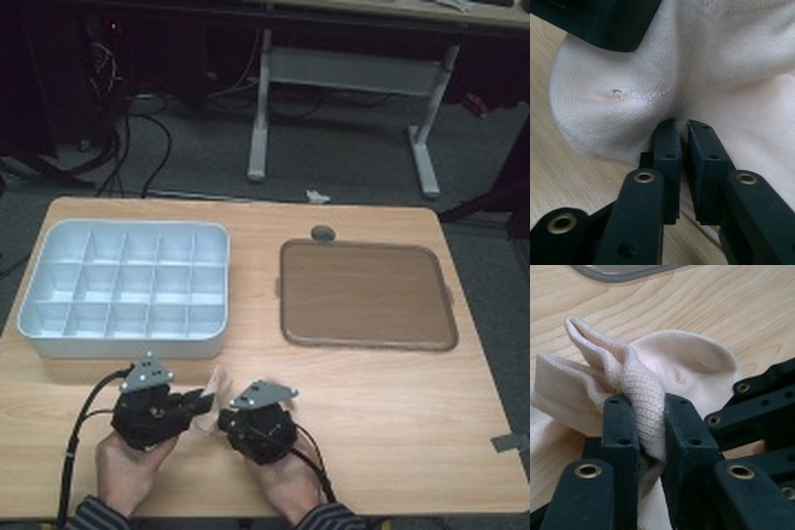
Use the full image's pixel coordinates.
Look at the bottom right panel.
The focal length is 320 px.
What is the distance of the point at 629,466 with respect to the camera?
7.8 cm

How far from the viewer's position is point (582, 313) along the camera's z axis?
22.9 centimetres

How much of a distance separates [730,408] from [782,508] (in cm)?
9.5

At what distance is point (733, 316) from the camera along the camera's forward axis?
0.310 metres

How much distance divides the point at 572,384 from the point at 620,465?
7.2 cm

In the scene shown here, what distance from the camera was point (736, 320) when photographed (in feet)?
1.010

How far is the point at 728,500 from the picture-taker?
65mm

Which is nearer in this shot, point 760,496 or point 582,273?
point 760,496

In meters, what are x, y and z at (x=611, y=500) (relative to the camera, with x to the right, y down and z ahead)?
(-0.010, 0.020, 0.060)

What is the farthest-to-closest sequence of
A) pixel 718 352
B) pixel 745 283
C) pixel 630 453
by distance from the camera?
pixel 745 283 > pixel 718 352 > pixel 630 453

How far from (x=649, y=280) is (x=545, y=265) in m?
0.092

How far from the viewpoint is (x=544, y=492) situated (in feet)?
0.474

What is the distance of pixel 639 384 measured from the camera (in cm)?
10.2

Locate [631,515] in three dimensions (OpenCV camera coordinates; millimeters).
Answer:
(-8, 29, 79)

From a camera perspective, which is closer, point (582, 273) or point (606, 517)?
point (606, 517)

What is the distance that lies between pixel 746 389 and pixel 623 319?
4.75 inches

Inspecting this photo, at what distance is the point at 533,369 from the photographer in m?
0.182
